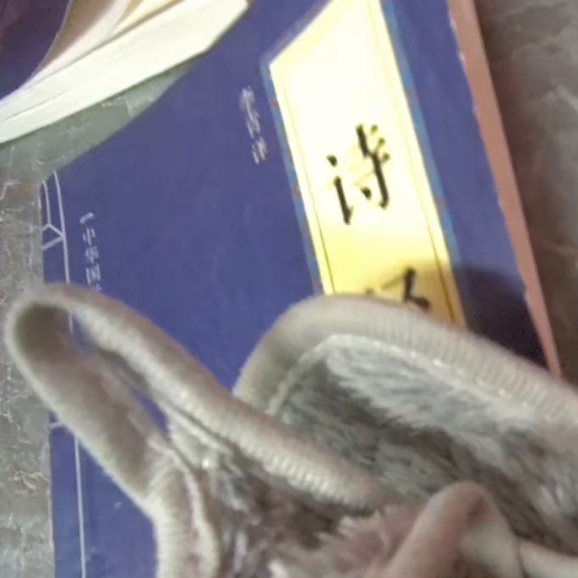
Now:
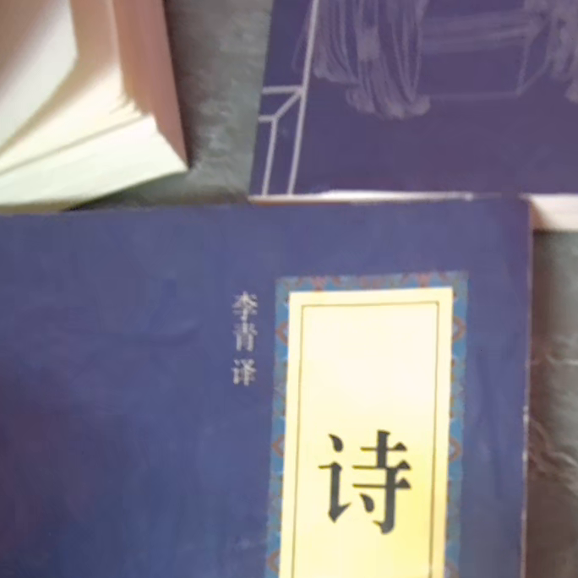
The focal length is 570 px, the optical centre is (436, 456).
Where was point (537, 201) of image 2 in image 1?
out of view
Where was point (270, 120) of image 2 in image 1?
out of view
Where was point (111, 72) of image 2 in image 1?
out of view
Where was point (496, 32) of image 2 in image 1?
out of view
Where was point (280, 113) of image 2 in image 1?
out of view
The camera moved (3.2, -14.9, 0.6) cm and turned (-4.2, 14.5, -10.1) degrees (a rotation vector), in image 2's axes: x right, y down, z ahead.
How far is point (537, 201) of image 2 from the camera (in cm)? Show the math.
In image 1: out of view, so can't triangulate
Estimated depth ≈ 10.3 cm
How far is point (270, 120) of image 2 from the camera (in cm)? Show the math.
In image 1: out of view, so can't triangulate
Estimated depth ≈ 11.5 cm
